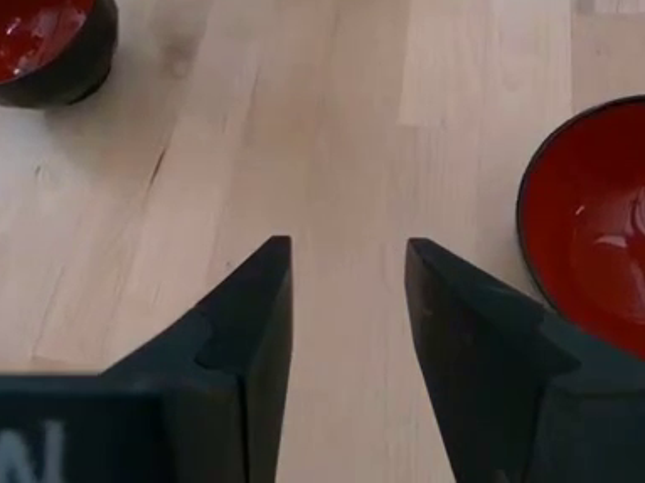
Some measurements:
(1) Would cropping away the right half of the photo leave the small dark red bowl seen at column 27, row 29 in it?
A) no B) yes
Solution: B
(2) With the least rotation, the arm should get the small dark red bowl seen at column 27, row 29 off the edge of the image. Should the camera yaw left or right?
A) right B) left
Solution: A
